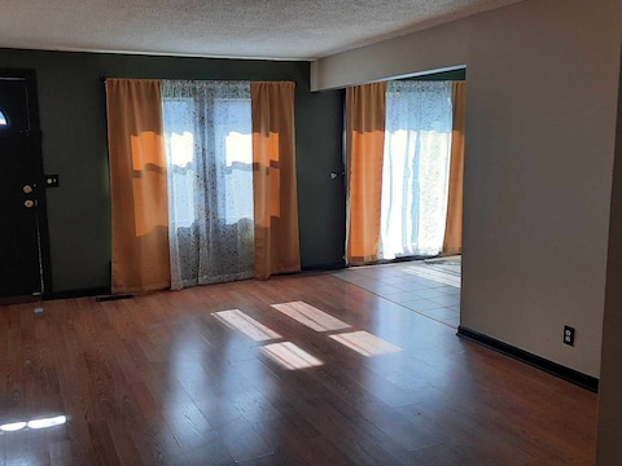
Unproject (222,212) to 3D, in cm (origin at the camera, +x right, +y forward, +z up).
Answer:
(-93, 603, 21)

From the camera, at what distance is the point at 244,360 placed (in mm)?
3900

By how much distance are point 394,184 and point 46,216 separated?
12.8ft

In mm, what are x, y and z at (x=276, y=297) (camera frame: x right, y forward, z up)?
(-332, 5565, -614)

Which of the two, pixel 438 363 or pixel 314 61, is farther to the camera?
pixel 314 61

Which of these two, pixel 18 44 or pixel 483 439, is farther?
pixel 18 44

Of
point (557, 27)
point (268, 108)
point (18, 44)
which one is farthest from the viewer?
point (268, 108)

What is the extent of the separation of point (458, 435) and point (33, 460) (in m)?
2.02

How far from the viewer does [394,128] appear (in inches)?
271

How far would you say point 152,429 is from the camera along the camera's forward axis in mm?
2914

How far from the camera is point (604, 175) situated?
329 cm

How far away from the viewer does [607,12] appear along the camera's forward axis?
319 centimetres

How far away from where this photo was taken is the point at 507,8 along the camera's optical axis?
12.4 feet

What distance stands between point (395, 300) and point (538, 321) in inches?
70.3

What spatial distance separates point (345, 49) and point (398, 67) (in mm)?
861

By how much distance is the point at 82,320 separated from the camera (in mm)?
4772

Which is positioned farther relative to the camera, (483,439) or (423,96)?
(423,96)

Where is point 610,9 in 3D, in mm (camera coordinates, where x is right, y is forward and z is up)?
(1567, 3167, 1172)

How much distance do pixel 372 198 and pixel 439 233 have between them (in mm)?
1124

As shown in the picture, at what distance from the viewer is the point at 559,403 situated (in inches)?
129

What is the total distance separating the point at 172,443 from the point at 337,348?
162 centimetres

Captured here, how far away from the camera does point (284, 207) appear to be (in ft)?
20.8

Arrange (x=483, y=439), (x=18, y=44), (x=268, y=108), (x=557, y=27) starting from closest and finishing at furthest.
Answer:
(x=483, y=439)
(x=557, y=27)
(x=18, y=44)
(x=268, y=108)
